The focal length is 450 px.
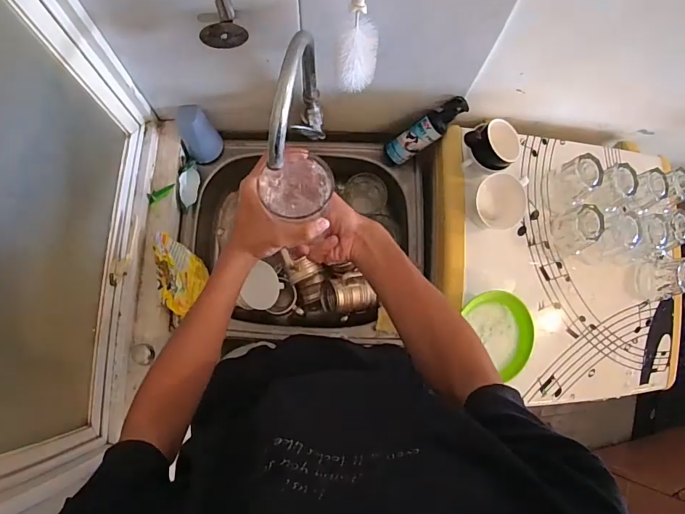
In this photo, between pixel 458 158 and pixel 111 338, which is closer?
pixel 111 338

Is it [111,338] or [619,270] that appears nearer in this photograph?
[111,338]

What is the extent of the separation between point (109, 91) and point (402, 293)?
1.783ft

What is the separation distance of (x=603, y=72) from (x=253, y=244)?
0.770m

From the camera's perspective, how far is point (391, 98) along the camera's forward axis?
0.751 m

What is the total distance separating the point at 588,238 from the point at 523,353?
219 mm

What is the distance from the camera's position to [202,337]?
0.478 m

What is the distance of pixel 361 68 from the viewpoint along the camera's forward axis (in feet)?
1.748

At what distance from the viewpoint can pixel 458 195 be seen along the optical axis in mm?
789

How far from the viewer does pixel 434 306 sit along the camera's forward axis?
0.517m

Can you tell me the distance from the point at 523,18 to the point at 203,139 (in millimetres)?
604

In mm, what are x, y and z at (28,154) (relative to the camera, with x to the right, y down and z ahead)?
(-411, -131, 472)

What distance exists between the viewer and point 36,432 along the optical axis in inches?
19.05

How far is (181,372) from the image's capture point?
1.485 ft

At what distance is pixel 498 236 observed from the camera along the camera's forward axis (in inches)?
30.97

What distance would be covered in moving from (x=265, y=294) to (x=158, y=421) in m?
0.430

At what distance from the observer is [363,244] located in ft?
1.917

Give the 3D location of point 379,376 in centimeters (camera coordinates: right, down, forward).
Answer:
(5.2, 15.0, 55.2)

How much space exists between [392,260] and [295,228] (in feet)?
0.453

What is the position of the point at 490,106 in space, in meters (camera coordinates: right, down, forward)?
(0.292, -0.267, 0.778)
